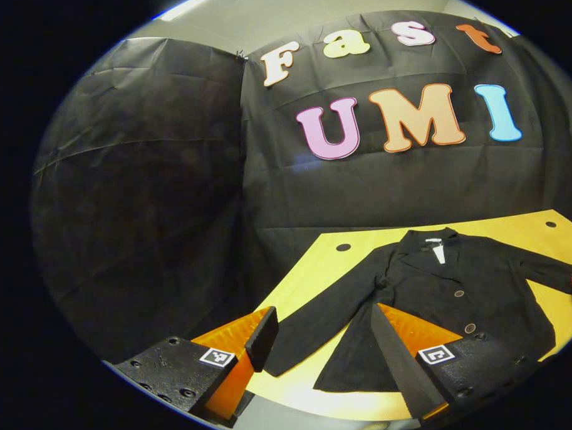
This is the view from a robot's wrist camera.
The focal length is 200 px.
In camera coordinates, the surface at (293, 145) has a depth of 891 mm.
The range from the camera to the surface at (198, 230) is 756 mm.
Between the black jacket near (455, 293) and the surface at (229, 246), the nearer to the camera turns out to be the black jacket near (455, 293).
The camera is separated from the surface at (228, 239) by 901 mm.
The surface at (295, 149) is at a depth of 890 mm.
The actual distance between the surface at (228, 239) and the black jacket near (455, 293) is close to 879 mm.
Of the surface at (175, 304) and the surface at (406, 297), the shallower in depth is the surface at (406, 297).
